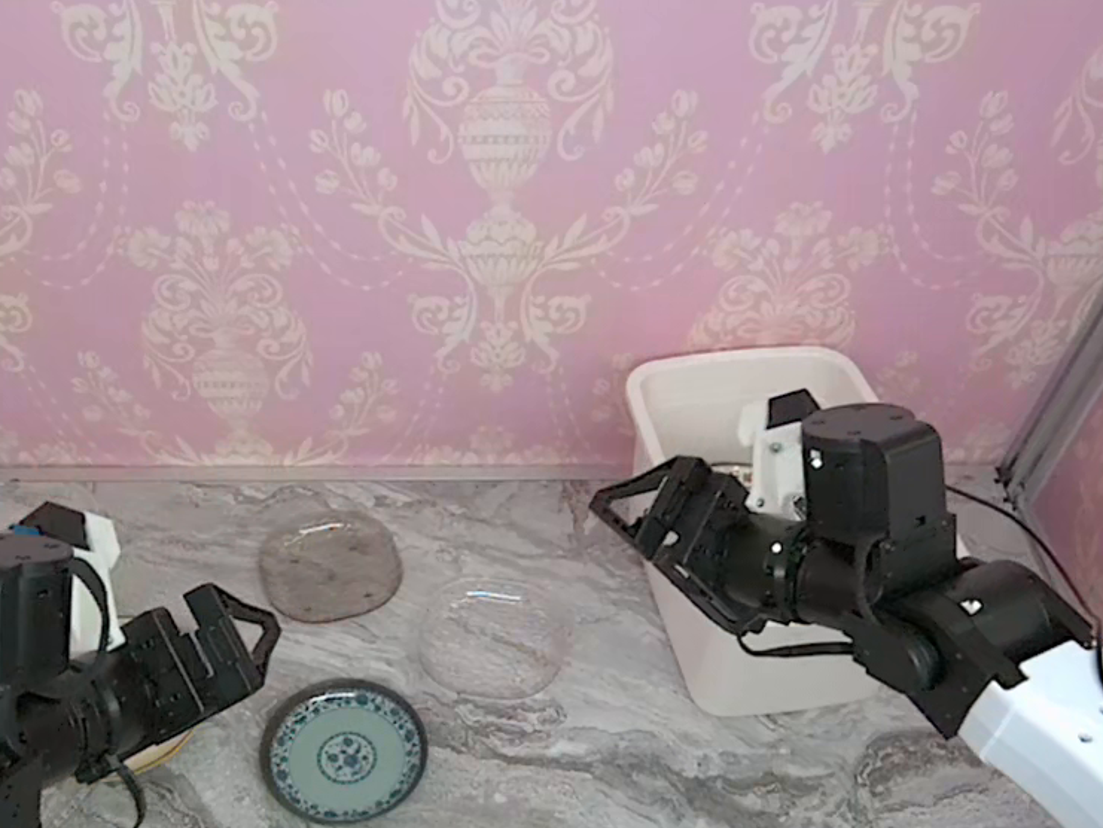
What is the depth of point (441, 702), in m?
1.05
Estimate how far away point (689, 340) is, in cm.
113.7
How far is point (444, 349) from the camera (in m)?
1.15
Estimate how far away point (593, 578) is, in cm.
115.0
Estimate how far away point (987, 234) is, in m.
1.04
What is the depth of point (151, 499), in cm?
122.8
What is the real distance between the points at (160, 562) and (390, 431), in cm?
28.9
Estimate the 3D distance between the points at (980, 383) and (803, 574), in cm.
70.7
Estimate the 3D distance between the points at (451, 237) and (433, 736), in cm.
47.0
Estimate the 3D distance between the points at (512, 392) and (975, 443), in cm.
54.0
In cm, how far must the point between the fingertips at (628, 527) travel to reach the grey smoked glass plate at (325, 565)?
46.7
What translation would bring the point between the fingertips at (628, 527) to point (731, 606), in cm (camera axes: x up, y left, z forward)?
-5.3, -5.1, -7.3
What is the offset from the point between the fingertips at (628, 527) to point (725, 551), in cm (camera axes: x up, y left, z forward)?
-1.9, -4.1, -9.8
